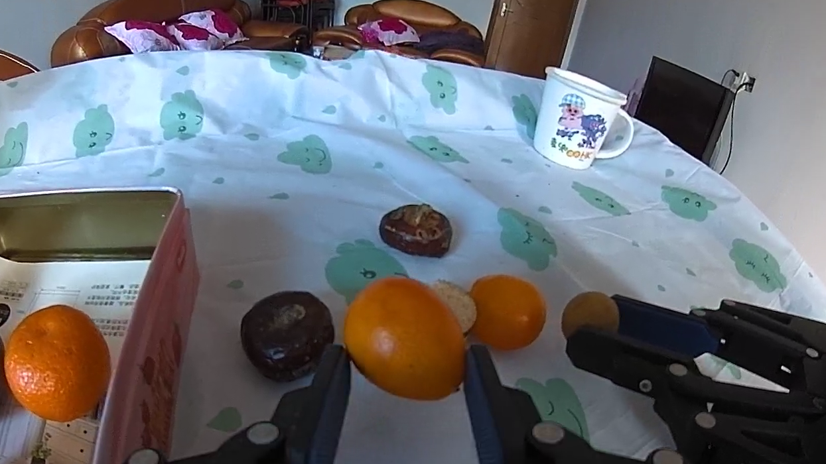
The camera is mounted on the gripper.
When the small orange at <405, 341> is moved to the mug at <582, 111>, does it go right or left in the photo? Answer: right
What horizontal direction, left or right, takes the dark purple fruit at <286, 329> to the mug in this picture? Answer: right
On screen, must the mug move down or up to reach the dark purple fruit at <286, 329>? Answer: down
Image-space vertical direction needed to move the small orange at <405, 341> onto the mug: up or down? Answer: up
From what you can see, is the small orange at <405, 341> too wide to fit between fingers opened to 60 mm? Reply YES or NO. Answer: NO
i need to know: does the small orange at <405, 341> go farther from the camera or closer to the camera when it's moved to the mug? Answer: farther
